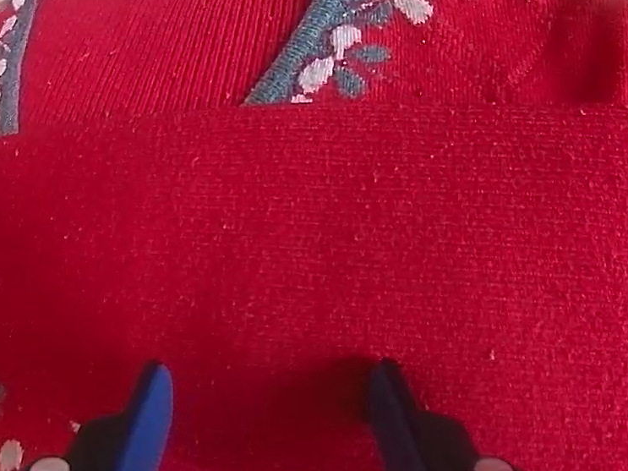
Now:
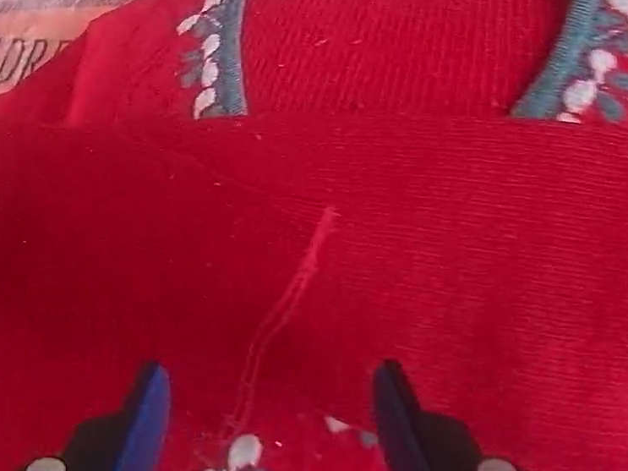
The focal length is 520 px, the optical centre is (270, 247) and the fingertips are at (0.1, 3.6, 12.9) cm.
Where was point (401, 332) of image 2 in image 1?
[123, 334]
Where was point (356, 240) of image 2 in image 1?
[87, 245]
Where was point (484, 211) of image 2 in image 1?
[203, 204]
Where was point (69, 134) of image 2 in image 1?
out of view
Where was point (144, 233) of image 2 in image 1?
out of view
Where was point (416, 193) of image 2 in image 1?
[141, 193]
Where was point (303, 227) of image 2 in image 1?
[46, 237]
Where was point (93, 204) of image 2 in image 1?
out of view
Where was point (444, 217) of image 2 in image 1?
[165, 214]
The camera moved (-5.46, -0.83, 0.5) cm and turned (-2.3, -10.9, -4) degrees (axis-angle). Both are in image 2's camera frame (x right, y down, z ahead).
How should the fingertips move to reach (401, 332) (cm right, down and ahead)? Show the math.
In image 1: (123, 334)
Lens distortion: small
With the camera's turn undone = (123, 334) rotated by (2.3, 10.9, 4) degrees = (221, 303)
Shift in x = 221 - 401 = -180 px
Pixels from centre = 221 - 270 = -49 px
Depth = (focal length * move right - pixels from centre * move ahead) / shift = (520 * (-5.46) - (-49) * 0.5) / (-180) = (-2839.2 - (-24.5)) / (-180) = -2814.7 / (-180) = 15.6 cm
Right of the camera = (x - centre x) * depth / focal length = (401 - 270) * 15.6 / 520 = 3.9 cm
Down from the camera = (y - centre y) * depth / focal length = (332 - 247) * 15.6 / 520 = 2.5 cm
From the fingertips = (right, down, depth) - fingertips = (3.9, 2.5, 15.6) - (0.1, 3.6, 12.9) = (3.8, -1.1, 2.7) cm
Between the fingers? no
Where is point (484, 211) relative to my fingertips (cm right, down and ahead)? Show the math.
In image 1: (203, 204)
Lens distortion: too large to triangulate
Estimated depth ≈ 14.5 cm
Right of the camera ≈ 6.4 cm
Down from the camera ≈ -1.1 cm
From the fingertips = (right, down, depth) - fingertips = (6.4, -1.1, 14.5) - (0.1, 3.6, 12.9) = (6.3, -4.7, 1.6) cm
Between the fingers? no
